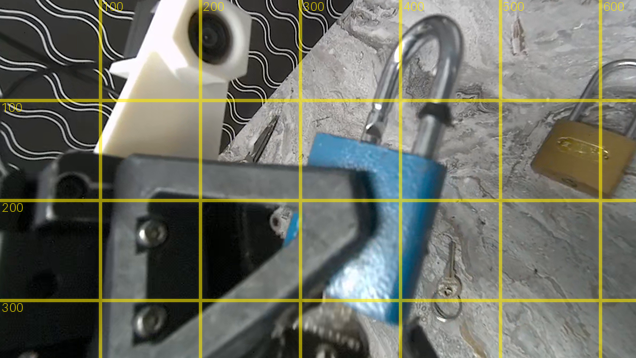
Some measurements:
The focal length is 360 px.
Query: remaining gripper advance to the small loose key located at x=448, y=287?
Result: 14.4 cm
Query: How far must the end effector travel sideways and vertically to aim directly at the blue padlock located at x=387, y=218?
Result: 0.9 cm right; 3.8 cm up
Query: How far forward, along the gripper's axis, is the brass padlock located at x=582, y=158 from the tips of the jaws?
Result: 17.1 cm
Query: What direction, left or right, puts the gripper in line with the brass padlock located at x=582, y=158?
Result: right
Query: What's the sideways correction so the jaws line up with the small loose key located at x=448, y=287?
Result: 8.2 cm right
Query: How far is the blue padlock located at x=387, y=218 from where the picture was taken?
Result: 7.9 cm
